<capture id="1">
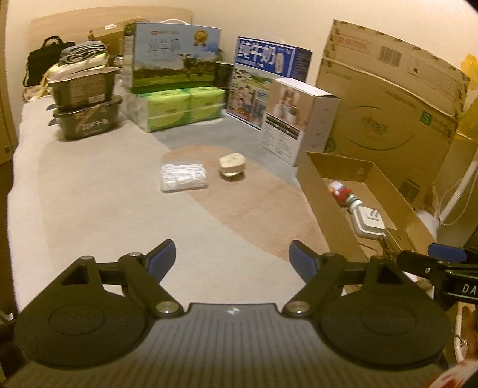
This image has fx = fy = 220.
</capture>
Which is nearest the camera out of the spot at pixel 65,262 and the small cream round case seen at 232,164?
spot at pixel 65,262
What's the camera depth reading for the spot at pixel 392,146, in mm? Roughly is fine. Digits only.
433
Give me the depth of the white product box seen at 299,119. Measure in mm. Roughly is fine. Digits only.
465
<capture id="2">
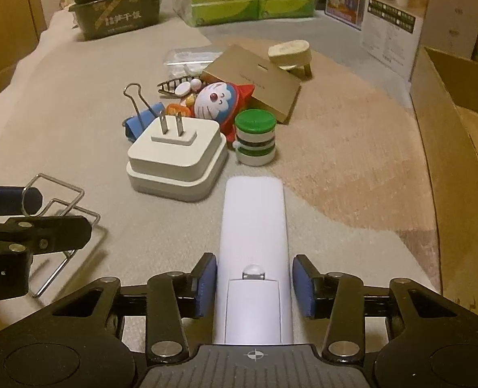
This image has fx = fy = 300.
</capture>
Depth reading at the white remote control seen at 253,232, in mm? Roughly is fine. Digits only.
147
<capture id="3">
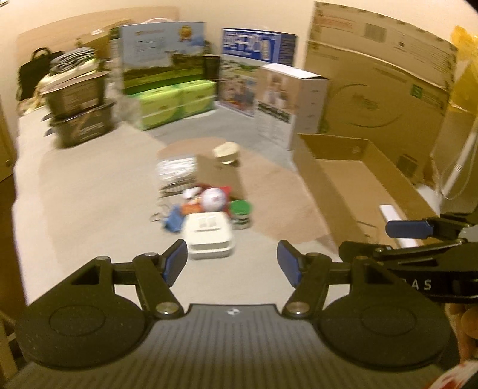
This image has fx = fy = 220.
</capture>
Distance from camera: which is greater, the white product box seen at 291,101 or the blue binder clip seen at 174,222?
white product box
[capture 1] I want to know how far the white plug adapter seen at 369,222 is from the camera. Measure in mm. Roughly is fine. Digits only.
349
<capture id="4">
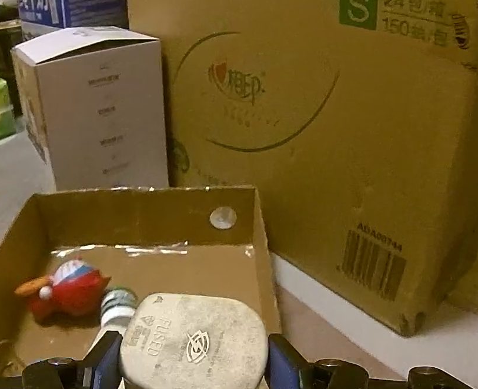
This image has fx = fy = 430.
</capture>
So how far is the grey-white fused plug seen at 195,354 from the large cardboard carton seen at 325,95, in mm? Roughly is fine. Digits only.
232
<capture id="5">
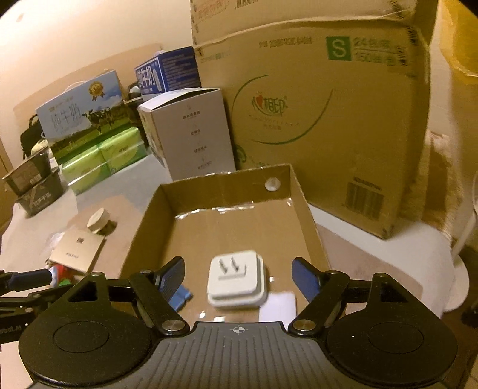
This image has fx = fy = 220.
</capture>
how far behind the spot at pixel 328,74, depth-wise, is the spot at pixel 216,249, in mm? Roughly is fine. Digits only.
101
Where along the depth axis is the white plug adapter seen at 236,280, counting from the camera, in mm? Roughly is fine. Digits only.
223
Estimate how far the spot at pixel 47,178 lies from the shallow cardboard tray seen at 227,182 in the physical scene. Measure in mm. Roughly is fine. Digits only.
601
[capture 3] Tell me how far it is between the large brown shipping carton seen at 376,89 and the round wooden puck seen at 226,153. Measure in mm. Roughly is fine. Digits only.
387
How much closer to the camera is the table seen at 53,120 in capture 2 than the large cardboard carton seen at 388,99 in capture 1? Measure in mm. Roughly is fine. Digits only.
108
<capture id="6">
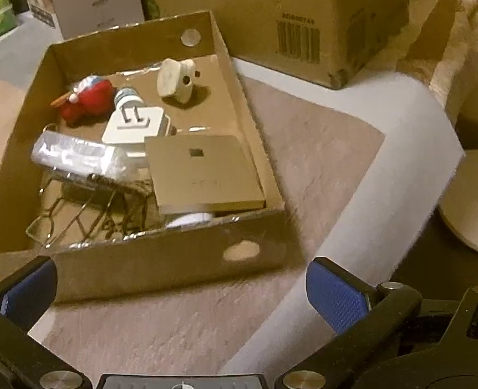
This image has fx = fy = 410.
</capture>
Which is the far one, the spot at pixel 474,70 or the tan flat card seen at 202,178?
spot at pixel 474,70
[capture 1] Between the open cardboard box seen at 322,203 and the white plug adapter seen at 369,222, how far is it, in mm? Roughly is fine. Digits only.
102
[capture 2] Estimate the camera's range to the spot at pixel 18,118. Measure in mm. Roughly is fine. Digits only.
303
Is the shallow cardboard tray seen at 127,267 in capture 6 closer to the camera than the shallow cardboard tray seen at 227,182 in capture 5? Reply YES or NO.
YES
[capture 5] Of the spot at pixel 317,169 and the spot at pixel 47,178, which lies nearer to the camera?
spot at pixel 317,169
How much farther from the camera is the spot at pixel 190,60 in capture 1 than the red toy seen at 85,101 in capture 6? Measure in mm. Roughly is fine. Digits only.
146
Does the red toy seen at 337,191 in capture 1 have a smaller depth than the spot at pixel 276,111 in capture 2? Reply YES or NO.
NO
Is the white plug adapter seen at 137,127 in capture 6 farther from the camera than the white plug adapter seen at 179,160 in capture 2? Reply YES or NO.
YES
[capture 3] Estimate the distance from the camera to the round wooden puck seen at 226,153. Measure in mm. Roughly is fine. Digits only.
427
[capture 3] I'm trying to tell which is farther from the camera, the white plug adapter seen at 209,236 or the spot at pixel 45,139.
spot at pixel 45,139
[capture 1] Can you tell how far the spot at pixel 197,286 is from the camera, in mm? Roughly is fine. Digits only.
251
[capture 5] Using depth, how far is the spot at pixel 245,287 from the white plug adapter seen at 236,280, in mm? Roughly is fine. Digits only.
14
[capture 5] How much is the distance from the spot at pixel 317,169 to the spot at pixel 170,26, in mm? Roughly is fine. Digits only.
1749
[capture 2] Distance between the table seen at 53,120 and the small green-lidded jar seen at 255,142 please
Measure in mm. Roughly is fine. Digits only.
241
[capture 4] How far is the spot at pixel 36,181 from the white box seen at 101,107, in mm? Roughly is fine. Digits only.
180
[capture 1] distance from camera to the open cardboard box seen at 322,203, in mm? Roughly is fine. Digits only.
359
